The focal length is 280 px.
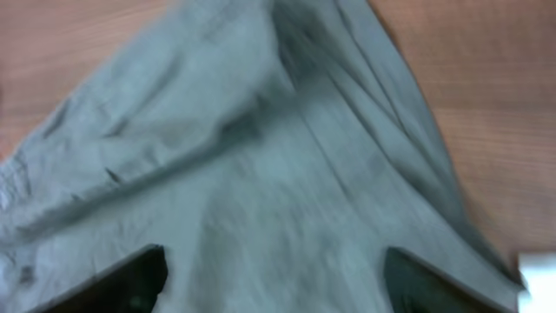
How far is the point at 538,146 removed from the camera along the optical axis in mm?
142

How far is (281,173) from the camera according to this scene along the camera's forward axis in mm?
205

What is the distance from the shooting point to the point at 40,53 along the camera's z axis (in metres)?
0.355

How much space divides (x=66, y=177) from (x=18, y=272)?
0.163 metres

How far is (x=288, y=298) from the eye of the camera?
20.1 centimetres

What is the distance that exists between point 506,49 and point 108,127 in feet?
1.088

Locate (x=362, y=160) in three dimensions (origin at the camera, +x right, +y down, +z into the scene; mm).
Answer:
(56, 3, 180)

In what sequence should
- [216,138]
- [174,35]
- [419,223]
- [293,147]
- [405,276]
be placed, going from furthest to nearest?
[174,35]
[216,138]
[293,147]
[419,223]
[405,276]

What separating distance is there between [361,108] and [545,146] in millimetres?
94

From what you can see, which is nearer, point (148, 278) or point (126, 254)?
point (148, 278)

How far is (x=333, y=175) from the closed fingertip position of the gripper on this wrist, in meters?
0.103

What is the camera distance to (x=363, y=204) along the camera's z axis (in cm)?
17.9

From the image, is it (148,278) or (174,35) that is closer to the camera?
(148,278)

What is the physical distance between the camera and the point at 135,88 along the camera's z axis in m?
0.275

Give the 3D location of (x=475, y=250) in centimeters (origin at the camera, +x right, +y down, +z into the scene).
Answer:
(11.0, 5.2, 15.3)

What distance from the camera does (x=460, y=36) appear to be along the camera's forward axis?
158 millimetres

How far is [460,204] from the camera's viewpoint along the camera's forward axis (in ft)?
0.513

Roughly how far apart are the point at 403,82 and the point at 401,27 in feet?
0.111

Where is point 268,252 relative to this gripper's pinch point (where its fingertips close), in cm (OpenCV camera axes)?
(-0.5, 3.7, 11.4)

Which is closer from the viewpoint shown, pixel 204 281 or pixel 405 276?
pixel 405 276

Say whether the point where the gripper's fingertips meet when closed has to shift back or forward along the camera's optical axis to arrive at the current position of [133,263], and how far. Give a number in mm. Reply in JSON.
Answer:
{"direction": "back", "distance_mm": 20}

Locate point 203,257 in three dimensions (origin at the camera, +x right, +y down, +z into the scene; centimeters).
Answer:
(-6.0, 8.5, 23.5)

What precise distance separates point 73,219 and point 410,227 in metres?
0.346

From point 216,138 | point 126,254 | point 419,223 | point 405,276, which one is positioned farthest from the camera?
point 126,254

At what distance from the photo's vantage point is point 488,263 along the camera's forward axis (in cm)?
15.0

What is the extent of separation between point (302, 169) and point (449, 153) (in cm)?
8.9

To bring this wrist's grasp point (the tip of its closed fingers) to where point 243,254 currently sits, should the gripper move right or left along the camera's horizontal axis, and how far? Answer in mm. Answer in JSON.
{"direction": "left", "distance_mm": 24}
